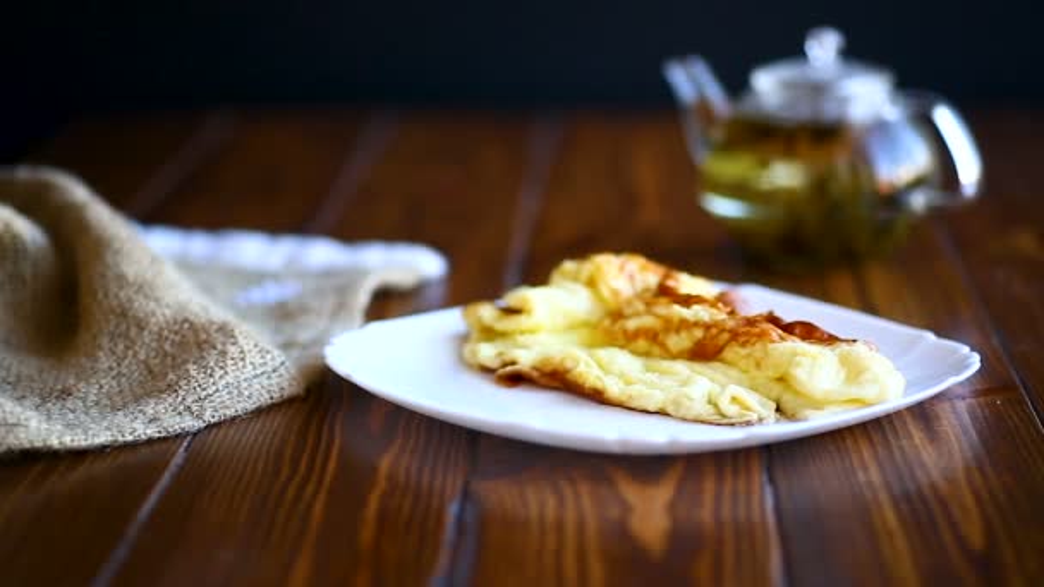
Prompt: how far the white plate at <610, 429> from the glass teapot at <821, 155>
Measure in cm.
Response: 29.5 centimeters

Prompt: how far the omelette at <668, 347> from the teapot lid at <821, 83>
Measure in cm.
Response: 26.1 centimeters

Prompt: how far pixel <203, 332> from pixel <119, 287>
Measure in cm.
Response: 6.2 centimeters

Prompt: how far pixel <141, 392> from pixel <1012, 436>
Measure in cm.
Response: 38.1 centimeters

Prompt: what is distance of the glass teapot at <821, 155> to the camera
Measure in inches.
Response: 43.2 inches

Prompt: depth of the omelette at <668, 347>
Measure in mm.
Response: 910 millimeters

